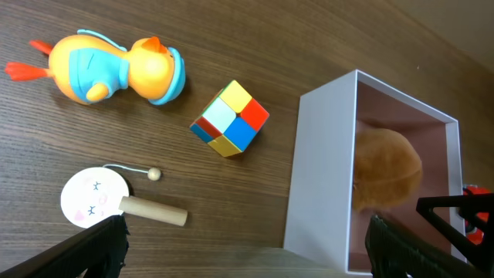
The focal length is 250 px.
Q: How far is the wooden handle near (x=150, y=209) in front of your fingers, counting only the direction they point? Answer in cm.
A: 9.9 centimeters
Q: How far in front of the tool tip does the brown plush near (x=388, y=163) sit along the gripper's pointing direction, ignoring sideways offset? Answer in cm.
A: 17.7 centimeters
Q: How far am I from the small orange toy near (x=93, y=69), measured at the fingertips? Answer in cm.
A: 16.9 centimeters
